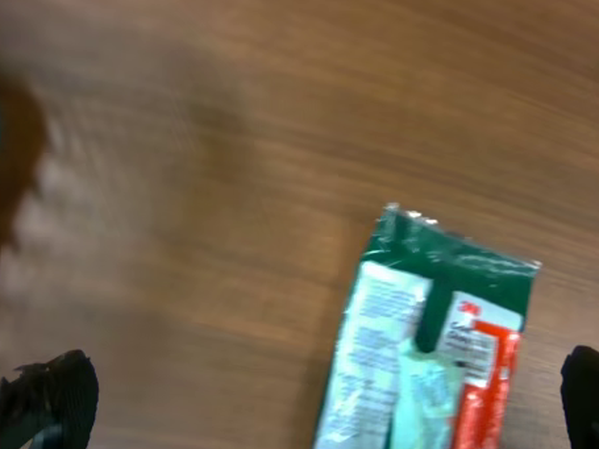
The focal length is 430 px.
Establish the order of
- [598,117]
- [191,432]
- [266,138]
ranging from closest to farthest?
[191,432] → [266,138] → [598,117]

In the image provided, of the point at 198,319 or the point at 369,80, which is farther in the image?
the point at 369,80

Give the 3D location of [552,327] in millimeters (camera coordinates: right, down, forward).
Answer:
(201, 82, 322)

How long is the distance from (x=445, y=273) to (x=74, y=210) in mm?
258

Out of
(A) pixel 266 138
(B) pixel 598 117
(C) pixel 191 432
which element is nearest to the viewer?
(C) pixel 191 432

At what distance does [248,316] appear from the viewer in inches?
11.65

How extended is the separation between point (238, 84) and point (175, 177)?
8.2 cm

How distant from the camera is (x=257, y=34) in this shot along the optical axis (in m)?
0.33

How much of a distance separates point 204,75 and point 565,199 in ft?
1.00

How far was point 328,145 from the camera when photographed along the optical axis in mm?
320

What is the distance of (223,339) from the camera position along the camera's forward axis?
0.958 feet

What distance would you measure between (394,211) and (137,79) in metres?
0.20

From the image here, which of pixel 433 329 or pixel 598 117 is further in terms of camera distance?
pixel 598 117

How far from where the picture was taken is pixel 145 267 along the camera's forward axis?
0.29m

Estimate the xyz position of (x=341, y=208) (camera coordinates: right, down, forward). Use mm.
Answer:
(32, -12, 315)

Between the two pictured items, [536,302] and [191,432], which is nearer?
[191,432]

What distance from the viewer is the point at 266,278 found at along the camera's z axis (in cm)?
30.1

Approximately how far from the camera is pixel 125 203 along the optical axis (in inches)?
11.69

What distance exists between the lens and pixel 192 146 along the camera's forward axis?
1.010 ft

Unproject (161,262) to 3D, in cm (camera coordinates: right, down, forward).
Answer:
(-9.1, 2.5, 29.4)

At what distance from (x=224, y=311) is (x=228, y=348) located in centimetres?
2.5

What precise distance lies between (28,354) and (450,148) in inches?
12.77

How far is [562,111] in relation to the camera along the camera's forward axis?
1.145 ft
